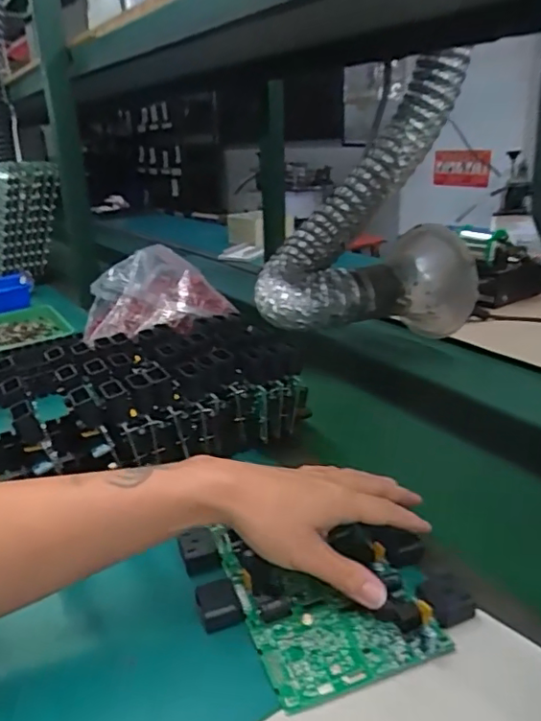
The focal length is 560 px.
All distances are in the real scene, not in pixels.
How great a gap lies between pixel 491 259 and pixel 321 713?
0.86 metres

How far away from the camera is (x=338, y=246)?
850 mm

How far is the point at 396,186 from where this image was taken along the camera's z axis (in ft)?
2.79

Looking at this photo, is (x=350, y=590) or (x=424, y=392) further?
(x=424, y=392)

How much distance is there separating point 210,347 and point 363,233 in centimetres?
38.8

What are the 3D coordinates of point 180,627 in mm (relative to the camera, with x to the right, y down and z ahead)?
(-64, 190, 396)

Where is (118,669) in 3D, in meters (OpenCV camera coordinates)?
(-0.102, 0.207, 0.373)

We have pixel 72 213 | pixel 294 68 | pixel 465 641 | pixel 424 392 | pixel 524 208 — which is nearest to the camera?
pixel 465 641

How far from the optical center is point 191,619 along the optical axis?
40.2 cm

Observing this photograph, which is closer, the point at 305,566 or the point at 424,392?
the point at 305,566

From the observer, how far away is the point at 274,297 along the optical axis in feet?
2.46

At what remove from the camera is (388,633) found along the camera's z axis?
14.56 inches

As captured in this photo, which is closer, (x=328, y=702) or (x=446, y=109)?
(x=328, y=702)

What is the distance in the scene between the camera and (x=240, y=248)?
4.995 feet

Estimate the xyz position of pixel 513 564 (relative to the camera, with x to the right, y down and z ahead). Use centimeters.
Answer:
(23.8, 20.0, 54.7)

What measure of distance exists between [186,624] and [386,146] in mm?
736

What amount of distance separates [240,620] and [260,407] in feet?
0.71

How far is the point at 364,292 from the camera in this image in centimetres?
76.3

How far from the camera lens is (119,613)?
1.316 ft

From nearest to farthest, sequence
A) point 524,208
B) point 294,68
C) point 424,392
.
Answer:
point 424,392, point 294,68, point 524,208

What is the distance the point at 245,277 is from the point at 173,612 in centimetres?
114.4

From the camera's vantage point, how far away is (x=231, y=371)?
0.56 m

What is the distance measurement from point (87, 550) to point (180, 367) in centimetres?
23.0
